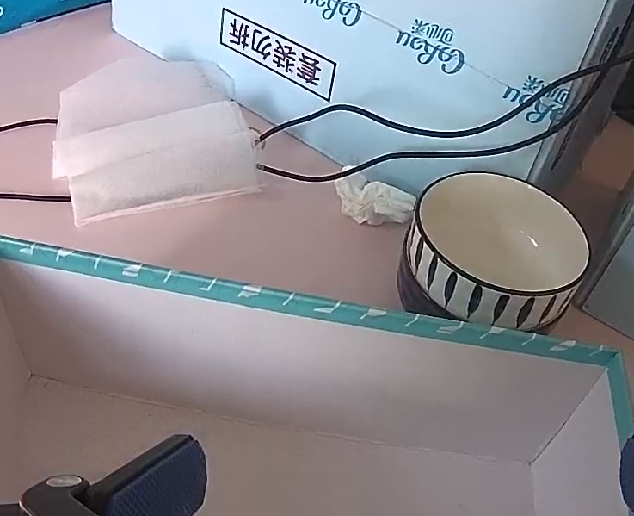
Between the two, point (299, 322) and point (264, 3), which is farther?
point (264, 3)

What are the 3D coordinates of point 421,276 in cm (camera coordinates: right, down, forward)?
(6.0, 1.0, 36.9)

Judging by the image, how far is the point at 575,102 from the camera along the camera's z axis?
1.192 ft

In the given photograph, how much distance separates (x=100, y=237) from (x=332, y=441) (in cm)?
21.8

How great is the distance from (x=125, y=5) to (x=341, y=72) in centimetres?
28.0

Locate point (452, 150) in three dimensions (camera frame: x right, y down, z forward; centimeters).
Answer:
(9.1, -7.4, 42.7)

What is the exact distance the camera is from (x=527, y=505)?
1.088ft

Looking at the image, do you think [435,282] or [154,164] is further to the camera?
[154,164]

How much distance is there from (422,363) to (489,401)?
4.7 cm

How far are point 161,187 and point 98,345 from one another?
0.17 meters

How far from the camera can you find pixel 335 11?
0.45 meters

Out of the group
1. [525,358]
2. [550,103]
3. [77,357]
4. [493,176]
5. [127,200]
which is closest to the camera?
[525,358]

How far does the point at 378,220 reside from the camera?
470 millimetres

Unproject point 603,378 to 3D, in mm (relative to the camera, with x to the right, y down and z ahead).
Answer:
(133, 56, 277)

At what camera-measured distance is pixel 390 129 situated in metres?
0.46

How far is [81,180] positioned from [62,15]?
329 mm

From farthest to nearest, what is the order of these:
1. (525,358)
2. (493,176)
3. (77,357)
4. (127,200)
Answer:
(127,200)
(493,176)
(77,357)
(525,358)

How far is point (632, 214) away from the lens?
37.3 cm

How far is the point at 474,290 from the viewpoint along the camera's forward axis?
1.115ft

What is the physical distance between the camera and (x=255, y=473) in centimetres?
33.1

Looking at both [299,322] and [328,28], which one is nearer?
[299,322]

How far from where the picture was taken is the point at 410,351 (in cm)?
28.5

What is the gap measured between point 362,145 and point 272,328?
242 mm
